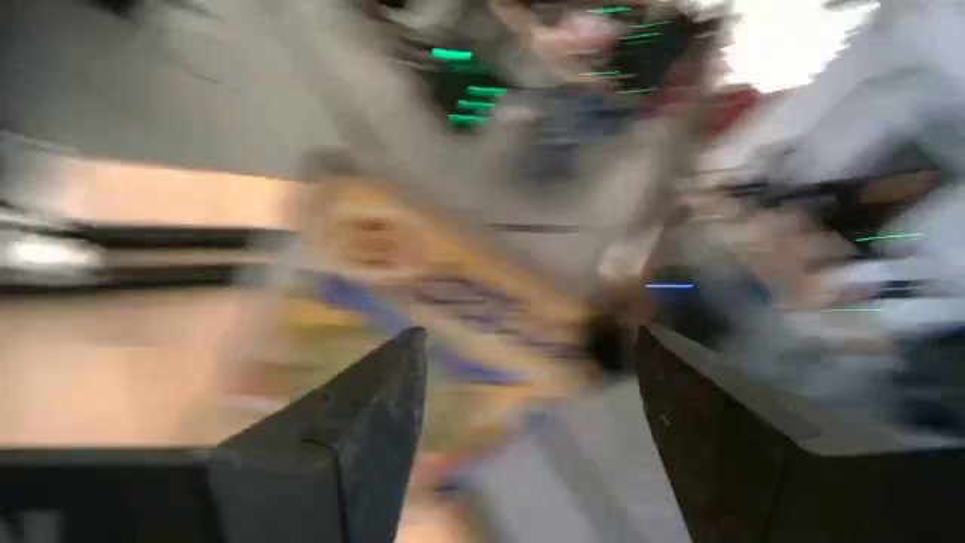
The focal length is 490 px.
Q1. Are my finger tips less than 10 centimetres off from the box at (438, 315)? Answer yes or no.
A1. no

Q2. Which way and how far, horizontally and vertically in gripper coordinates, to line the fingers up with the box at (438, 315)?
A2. left 3.7 centimetres; down 8.2 centimetres

